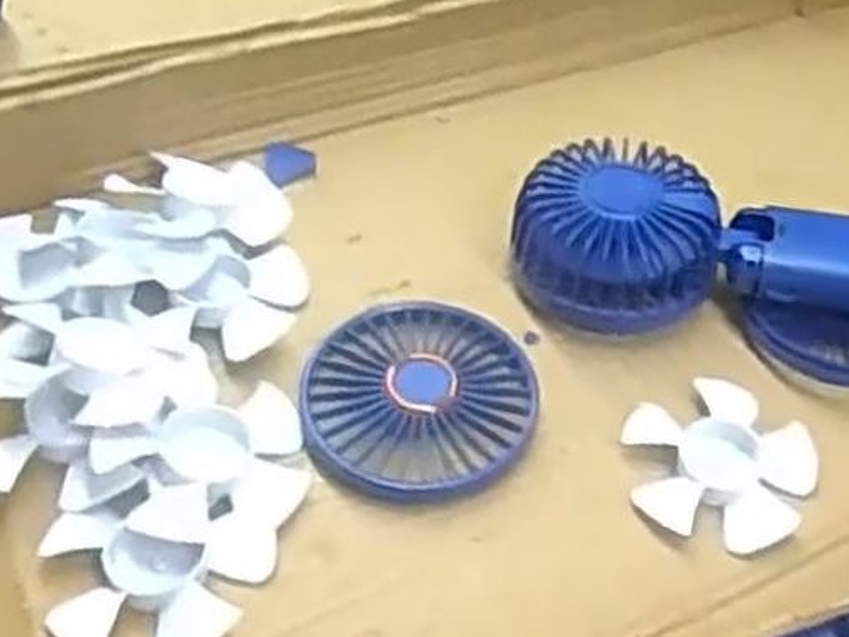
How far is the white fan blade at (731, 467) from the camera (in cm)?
45.8
